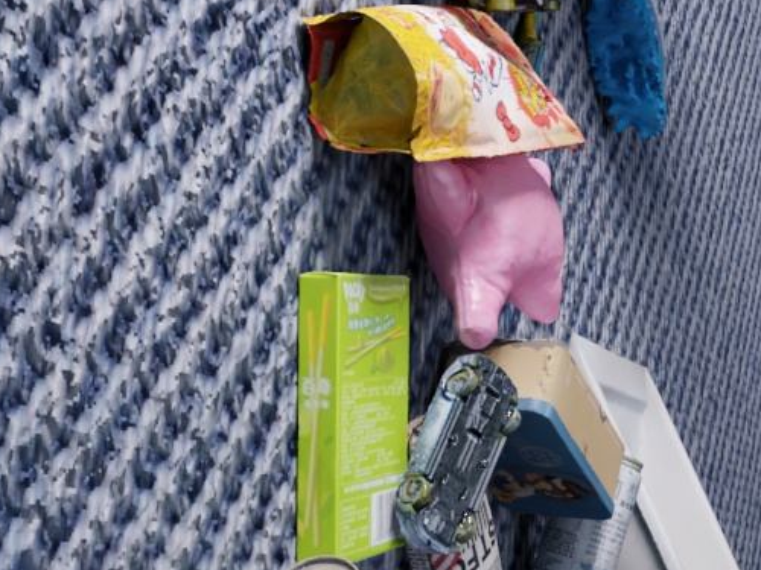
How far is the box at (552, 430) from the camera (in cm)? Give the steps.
Edge pixels: (550, 339), (550, 517)
Actual span ~ 12.0 cm
Span in the image = 517 - 339 = 178 px
Focal length ~ 1400 px
Distance = focal length * actual span / span in the image = 1400 * 12.0 / 178 = 94.4 cm
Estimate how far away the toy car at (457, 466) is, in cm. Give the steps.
Edge pixels: (495, 362), (417, 549)
Actual span ~ 11.8 cm
Span in the image = sqrt((495 - 417)**2 + (549 - 362)**2) = 203 px
Distance = focal length * actual span / span in the image = 1400 * 11.8 / 203 = 81.4 cm
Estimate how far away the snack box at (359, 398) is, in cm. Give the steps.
Edge pixels: (354, 273), (352, 560)
Actual span ~ 15.9 cm
Span in the image = sqrt((354 - 352)**2 + (560 - 273)**2) = 287 px
Distance = focal length * actual span / span in the image = 1400 * 15.9 / 287 = 77.6 cm
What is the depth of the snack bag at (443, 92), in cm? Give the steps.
Edge pixels: (310, 122), (564, 108)
Actual span ~ 15.1 cm
Span in the image = sqrt((564 - 310)**2 + (122 - 108)**2) = 254 px
Distance = focal length * actual span / span in the image = 1400 * 15.1 / 254 = 83.2 cm
